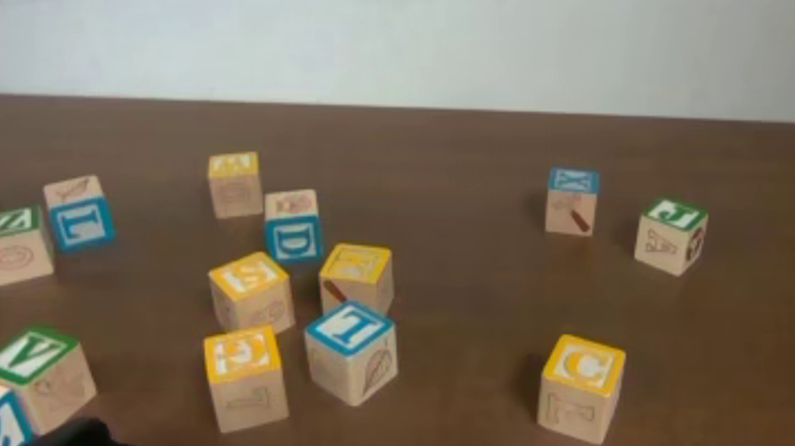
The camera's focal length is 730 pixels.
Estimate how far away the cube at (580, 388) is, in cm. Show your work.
True size ≈ 4.0 cm
Edges: (565, 434), (595, 345)
Size in the image = sqrt((595 - 565)^2 + (434 - 345)^2) = 94 px
Depth = focal length * true size / size in the image = 730 * 4.0 / 94 = 31.1 cm
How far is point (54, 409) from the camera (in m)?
0.311
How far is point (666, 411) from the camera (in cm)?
32.9
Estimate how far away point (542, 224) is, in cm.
47.0
